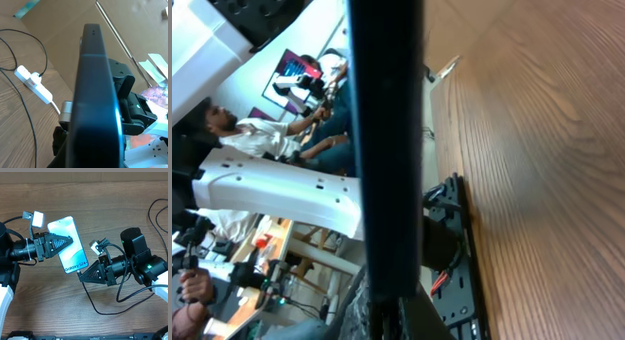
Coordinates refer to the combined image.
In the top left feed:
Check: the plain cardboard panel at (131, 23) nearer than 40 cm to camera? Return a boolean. false
